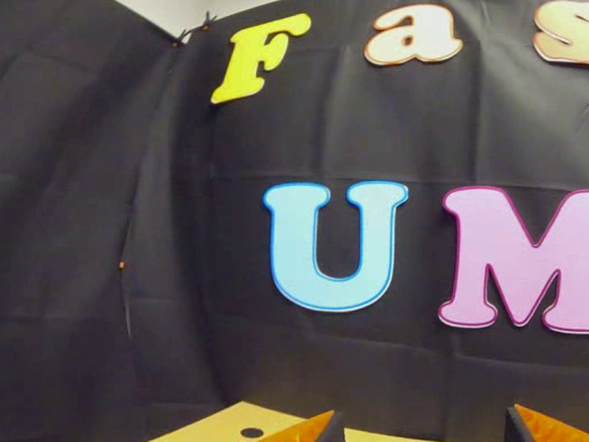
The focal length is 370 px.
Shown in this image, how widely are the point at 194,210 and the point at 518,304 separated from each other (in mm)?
884

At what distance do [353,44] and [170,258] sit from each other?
0.83m

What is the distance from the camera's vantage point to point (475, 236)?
62.4cm

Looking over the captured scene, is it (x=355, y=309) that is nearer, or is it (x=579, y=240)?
(x=579, y=240)

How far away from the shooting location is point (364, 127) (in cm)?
79.4

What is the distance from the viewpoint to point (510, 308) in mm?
569

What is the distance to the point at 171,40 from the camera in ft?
4.13

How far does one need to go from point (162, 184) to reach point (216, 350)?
579 millimetres

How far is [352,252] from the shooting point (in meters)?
0.77

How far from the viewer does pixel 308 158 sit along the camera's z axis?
2.811 ft

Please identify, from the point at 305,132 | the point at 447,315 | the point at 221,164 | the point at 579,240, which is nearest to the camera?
the point at 579,240

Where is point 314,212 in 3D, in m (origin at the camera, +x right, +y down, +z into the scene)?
(0.044, -0.022, 0.828)

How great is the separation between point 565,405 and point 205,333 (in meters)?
0.95

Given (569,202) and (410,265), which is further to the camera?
(410,265)

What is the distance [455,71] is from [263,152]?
51.5cm

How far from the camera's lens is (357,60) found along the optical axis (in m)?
0.83

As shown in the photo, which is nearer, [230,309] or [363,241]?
[363,241]

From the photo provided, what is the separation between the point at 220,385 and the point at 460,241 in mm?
834

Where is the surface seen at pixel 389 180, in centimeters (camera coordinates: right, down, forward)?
(19.6, -9.9, 74.6)

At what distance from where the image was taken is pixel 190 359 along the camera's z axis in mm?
1015

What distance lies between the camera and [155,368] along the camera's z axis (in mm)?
1022

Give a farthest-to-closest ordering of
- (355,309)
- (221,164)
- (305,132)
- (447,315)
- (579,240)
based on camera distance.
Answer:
(221,164)
(305,132)
(355,309)
(447,315)
(579,240)

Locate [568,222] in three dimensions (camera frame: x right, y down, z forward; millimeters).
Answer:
(491, -8, 523)
